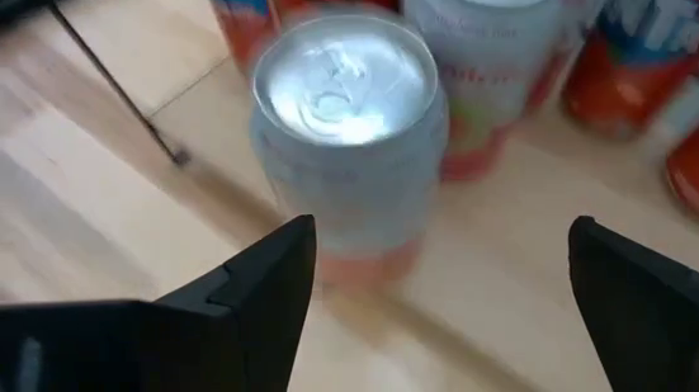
The separation between the fingertips and the silver Diet Coke can near (350,117) measures 4 centimeters.
